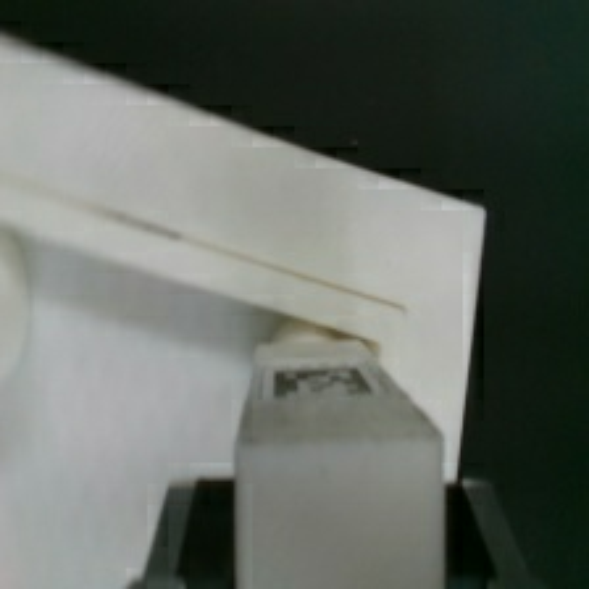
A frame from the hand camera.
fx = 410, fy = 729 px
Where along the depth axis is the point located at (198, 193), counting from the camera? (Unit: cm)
12.3
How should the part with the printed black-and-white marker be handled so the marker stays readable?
Hold it by its plain sides and avoid rubbing or scratching the printed marker.
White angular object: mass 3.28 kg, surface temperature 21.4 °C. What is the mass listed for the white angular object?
3.28 kg
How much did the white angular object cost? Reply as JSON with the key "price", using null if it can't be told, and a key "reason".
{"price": null, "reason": "The photo can't show what the object cost."}
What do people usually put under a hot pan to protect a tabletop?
A trivet or heatproof mat
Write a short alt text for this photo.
A pale block-shaped part with a small black-and-white printed marker sits in front of a white angular object against a dark background.
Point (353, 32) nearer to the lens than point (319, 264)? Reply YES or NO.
NO
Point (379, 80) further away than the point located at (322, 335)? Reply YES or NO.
YES
